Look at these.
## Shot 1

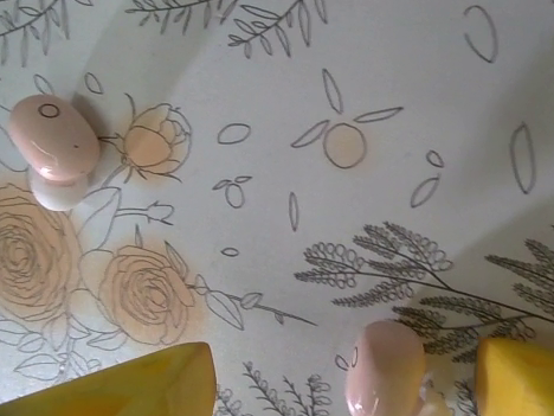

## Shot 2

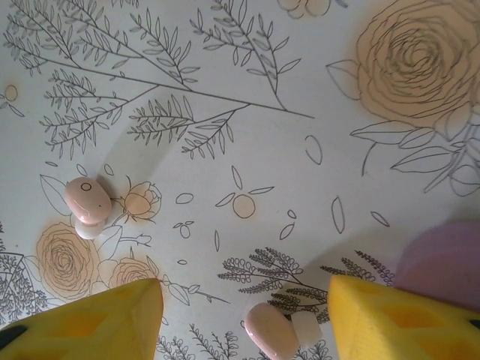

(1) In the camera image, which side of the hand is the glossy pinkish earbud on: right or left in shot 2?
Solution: left
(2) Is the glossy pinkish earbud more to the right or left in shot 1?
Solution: right
